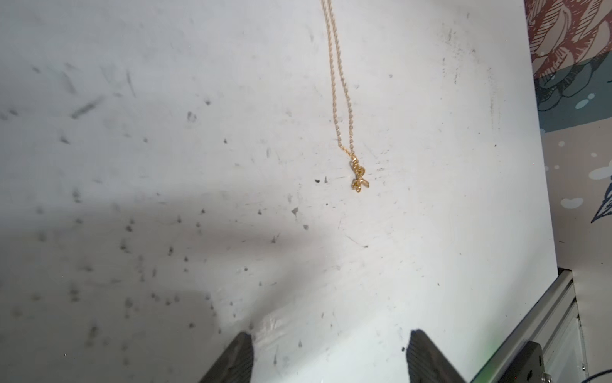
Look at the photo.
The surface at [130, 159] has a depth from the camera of 4.0 in.
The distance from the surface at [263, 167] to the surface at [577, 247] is 21.0 in.
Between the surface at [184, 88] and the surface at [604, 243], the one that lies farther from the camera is the surface at [604, 243].
